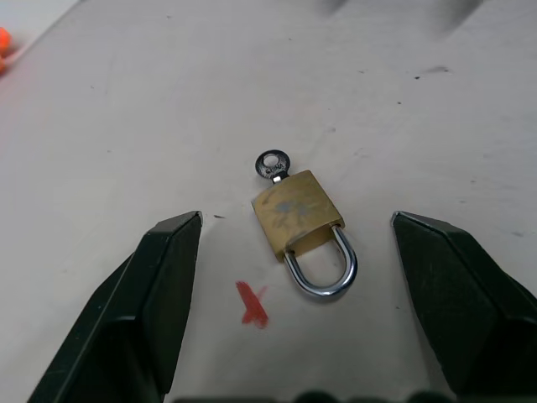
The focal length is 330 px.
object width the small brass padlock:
2.4 cm
